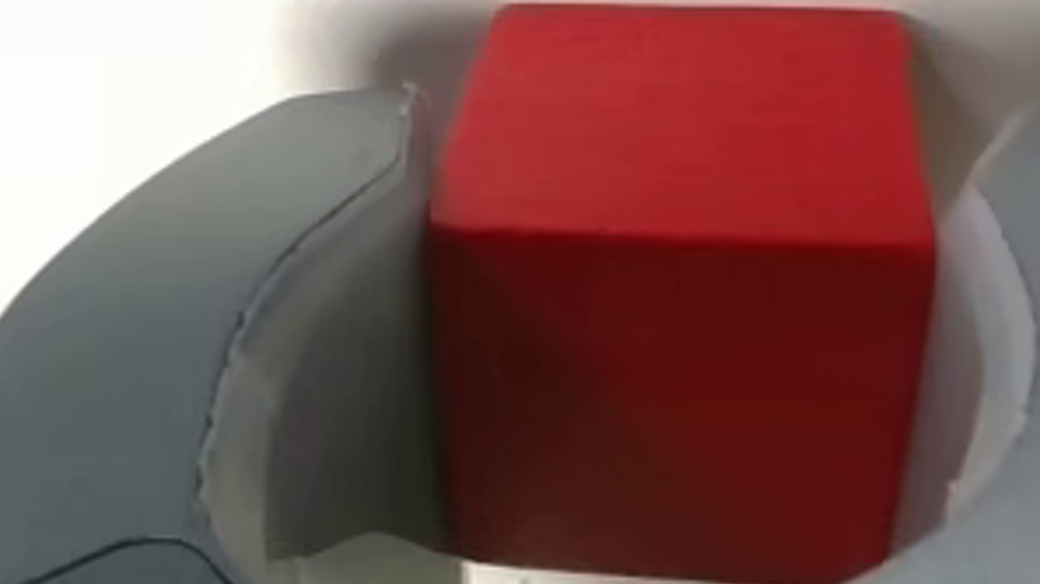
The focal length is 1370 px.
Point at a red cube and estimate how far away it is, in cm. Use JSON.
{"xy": [681, 236], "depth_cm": 10.3}
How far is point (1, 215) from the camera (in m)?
0.170
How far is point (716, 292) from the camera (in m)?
0.105
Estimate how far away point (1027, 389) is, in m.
0.074
